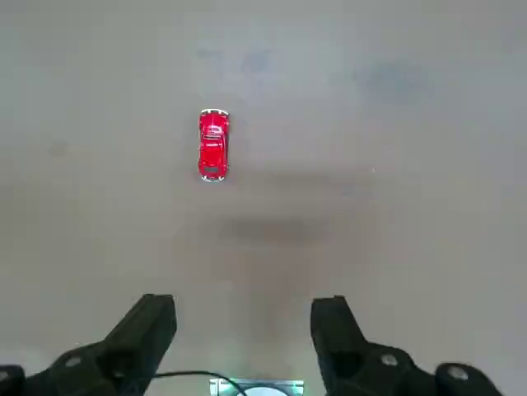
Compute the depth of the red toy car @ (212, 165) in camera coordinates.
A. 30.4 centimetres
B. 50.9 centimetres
B. 50.9 centimetres
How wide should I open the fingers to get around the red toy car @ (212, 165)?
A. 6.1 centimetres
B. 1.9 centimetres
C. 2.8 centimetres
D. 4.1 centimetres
D. 4.1 centimetres
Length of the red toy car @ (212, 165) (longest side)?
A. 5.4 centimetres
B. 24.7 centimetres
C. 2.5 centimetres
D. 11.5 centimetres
D. 11.5 centimetres
